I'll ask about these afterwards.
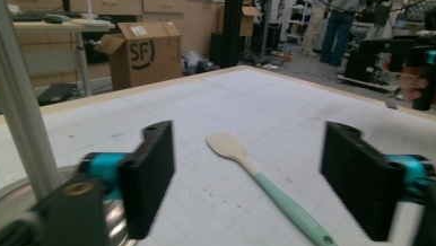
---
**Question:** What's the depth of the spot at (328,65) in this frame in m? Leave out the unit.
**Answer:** 3.86

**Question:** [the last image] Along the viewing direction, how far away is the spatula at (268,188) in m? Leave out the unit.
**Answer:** 0.26

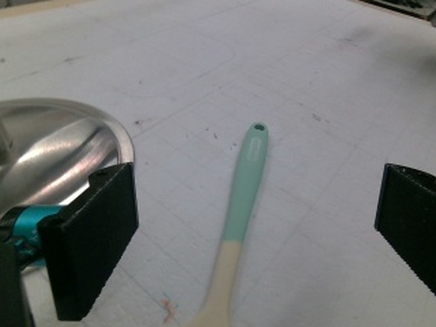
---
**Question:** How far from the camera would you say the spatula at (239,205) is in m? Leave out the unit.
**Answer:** 0.18

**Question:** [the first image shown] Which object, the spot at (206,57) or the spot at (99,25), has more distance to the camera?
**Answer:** spot at (206,57)

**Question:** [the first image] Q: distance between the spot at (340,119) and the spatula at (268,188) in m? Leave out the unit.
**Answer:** 0.27

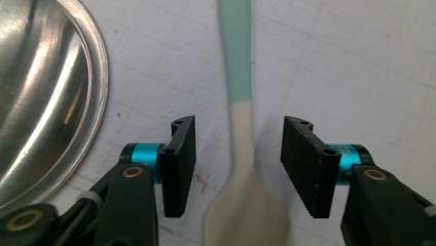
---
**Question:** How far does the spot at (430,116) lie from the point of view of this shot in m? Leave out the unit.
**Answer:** 0.12

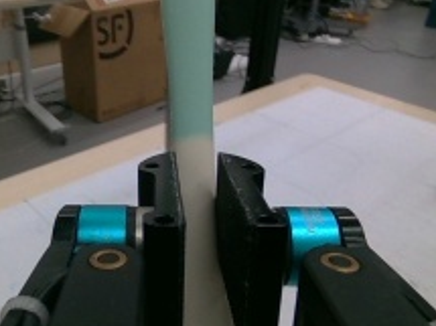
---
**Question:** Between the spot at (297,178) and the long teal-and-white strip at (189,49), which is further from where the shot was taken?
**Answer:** spot at (297,178)

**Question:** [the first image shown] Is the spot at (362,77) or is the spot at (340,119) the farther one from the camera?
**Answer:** spot at (362,77)

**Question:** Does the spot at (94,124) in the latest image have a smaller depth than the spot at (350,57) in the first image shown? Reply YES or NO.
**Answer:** YES

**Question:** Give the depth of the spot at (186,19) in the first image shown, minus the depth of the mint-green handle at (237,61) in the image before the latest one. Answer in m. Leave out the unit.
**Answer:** 2.94

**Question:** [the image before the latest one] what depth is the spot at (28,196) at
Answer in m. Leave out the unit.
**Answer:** 0.10

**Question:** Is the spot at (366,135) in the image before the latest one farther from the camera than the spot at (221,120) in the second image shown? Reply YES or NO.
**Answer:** NO

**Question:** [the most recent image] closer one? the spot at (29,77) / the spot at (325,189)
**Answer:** spot at (325,189)

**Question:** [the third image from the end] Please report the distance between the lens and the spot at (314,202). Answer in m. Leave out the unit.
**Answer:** 0.18

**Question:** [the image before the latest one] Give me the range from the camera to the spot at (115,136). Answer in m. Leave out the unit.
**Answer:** 0.11

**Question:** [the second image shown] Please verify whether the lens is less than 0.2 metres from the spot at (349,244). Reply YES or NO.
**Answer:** YES

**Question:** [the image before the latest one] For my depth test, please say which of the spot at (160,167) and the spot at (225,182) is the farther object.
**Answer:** spot at (225,182)

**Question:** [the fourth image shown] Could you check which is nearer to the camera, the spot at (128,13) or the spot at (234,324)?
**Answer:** spot at (234,324)

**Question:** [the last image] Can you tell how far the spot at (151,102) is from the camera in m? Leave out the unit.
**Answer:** 2.30

